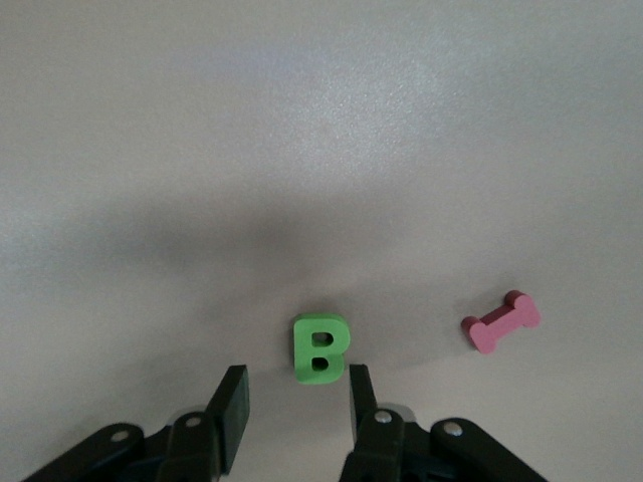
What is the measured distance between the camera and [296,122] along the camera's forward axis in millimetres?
159

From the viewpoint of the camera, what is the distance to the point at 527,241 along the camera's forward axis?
0.174 meters

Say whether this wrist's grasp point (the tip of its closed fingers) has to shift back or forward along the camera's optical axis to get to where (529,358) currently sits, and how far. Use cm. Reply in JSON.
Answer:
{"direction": "forward", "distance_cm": 2.0}

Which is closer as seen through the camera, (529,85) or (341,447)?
(529,85)

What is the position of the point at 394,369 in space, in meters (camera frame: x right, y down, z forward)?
(0.033, 0.059, 0.181)

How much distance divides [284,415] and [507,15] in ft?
0.652

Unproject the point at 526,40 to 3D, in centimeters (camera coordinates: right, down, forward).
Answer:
(8.4, -8.3, 15.9)

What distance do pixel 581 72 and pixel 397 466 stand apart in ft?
0.558

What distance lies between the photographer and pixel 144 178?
0.524ft

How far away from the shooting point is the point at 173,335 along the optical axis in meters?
0.172

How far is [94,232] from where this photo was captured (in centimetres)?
16.2

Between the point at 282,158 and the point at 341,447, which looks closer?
the point at 282,158

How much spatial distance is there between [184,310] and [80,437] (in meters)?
0.079

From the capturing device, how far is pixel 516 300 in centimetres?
17.0

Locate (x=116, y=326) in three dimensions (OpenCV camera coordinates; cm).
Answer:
(-9.1, 3.7, 17.0)

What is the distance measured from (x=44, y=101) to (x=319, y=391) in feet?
0.552

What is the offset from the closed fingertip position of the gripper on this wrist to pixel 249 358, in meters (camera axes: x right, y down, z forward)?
(-0.023, -0.007, 0.012)

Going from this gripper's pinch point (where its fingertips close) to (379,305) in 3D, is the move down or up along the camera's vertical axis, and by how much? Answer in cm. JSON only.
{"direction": "up", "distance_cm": 3.1}

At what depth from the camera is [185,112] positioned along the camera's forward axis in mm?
156

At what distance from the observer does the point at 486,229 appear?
172 millimetres

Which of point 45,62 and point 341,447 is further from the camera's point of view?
point 341,447

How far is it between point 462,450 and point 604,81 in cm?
16.1

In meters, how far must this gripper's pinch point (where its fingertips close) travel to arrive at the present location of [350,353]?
0.029

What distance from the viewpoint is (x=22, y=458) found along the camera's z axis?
0.178m

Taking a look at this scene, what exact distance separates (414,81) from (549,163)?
69 mm
